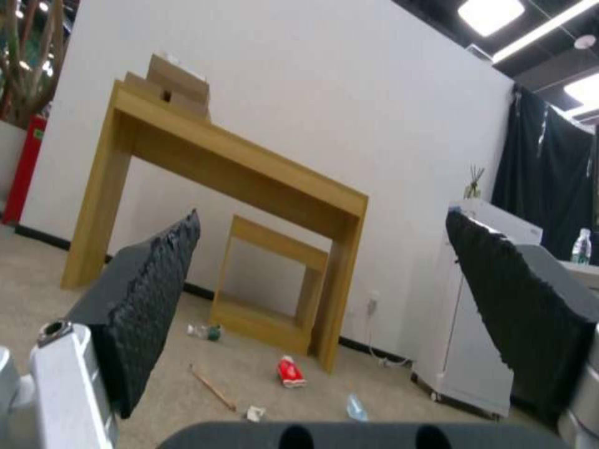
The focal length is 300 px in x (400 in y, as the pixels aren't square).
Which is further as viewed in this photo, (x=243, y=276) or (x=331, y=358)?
(x=243, y=276)

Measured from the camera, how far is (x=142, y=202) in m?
1.96

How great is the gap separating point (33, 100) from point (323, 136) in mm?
2034

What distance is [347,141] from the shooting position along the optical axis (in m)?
2.25

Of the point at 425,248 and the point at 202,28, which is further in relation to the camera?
the point at 425,248

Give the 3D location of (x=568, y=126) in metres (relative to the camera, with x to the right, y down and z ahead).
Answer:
(2.444, -0.675, 2.689)

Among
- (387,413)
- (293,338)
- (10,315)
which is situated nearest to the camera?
(10,315)

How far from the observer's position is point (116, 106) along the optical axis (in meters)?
1.37

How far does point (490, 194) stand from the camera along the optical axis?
2552 millimetres

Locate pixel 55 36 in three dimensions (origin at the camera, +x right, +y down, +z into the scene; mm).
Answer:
(-1624, -947, 1974)

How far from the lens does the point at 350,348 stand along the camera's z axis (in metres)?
2.27

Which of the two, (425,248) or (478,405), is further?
(425,248)

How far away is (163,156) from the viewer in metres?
1.71

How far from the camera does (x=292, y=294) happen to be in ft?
7.11

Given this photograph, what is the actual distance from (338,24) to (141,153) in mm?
1536

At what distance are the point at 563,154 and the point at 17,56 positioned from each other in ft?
14.26

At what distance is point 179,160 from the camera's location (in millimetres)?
1722

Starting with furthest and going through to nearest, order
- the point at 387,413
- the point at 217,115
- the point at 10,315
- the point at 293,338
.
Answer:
the point at 217,115, the point at 293,338, the point at 387,413, the point at 10,315

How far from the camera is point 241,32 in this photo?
6.763 ft

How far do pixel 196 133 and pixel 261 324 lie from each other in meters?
0.83

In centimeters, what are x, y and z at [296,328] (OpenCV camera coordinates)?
(-1.9, 46.8, 180.8)

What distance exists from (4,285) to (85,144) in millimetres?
932

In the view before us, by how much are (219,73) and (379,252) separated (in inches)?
60.06
